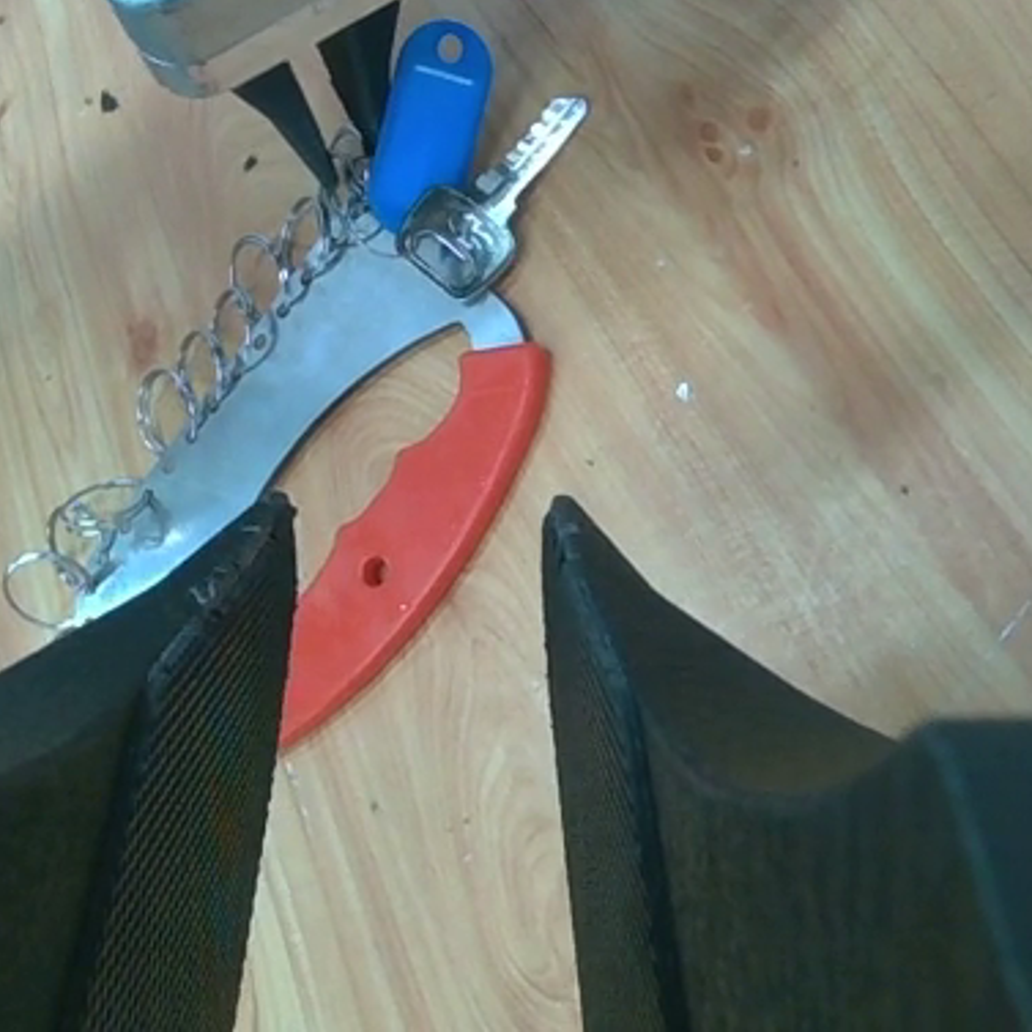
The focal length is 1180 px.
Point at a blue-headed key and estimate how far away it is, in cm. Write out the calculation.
Location: (428, 135)
Opposite edges: (411, 207), (457, 23)
Size in pixels = √((457 - 411)² + (207 - 23)²) = 190 px
True size ≈ 4.2 cm
Depth = focal length × true size / size in pixels = 1180 × 4.2 / 190 = 26.1 cm
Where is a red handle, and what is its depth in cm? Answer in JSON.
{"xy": [403, 546], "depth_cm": 25.4}
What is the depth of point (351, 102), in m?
0.263
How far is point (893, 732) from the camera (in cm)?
19.4
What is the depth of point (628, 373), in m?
0.240
